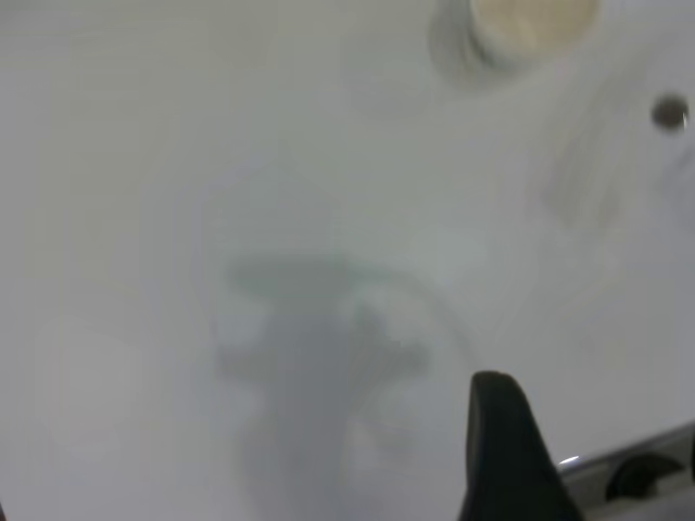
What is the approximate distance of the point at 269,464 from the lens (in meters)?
0.56

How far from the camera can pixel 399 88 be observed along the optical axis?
558 mm

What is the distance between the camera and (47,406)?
0.56 meters

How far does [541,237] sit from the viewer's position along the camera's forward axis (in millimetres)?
553

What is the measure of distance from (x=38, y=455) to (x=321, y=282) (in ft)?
0.92

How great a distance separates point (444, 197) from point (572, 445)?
230 millimetres

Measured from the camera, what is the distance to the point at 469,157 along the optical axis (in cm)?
55.5

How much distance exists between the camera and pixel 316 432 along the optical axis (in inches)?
21.97

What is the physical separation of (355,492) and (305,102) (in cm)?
32.9

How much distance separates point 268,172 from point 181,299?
0.13m

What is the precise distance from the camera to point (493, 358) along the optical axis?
55.3 cm

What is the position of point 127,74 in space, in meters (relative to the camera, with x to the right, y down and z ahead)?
(-0.191, -0.164, 0.565)

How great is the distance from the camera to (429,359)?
1.821 feet

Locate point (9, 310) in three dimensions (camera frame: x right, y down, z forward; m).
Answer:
(-0.292, 0.036, 0.567)

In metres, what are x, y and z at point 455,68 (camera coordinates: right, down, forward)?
(0.084, -0.166, 0.556)

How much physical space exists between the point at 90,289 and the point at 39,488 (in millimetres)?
174

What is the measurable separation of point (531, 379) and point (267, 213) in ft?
0.85

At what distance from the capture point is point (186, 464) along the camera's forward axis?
1.842 feet
